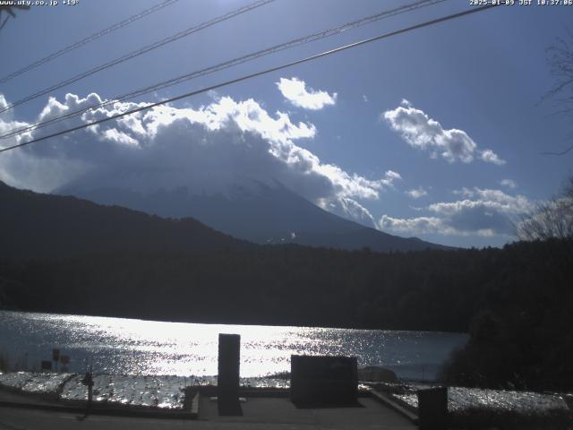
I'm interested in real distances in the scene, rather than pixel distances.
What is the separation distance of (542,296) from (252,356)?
1234 inches

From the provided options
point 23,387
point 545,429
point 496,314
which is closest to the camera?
point 545,429

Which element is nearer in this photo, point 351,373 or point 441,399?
point 441,399

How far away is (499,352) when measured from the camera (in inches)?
1479

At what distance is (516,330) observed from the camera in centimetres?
3862

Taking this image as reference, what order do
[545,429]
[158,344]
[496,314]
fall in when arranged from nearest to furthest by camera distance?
1. [545,429]
2. [496,314]
3. [158,344]

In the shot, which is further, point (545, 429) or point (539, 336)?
point (539, 336)

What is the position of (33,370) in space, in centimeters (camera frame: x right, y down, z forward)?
(-930, 571, 2616)

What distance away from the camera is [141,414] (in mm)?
15945

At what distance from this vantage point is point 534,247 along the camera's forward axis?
49.0m

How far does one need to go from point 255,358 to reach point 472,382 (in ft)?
102

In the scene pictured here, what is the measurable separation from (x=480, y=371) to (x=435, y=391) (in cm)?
2376

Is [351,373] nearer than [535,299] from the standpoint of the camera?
Yes

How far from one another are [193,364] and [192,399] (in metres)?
41.9

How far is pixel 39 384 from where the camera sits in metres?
18.9

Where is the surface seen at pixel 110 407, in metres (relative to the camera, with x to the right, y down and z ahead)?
(-4.05, 4.42, 16.39)

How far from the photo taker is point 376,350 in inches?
3027

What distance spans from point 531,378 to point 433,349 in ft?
154

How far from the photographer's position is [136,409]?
16250mm

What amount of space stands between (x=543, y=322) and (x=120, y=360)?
34.7 meters

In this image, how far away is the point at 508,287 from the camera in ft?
232

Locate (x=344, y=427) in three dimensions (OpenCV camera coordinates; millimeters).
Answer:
(1259, 4635, 15508)

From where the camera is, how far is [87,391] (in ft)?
59.7
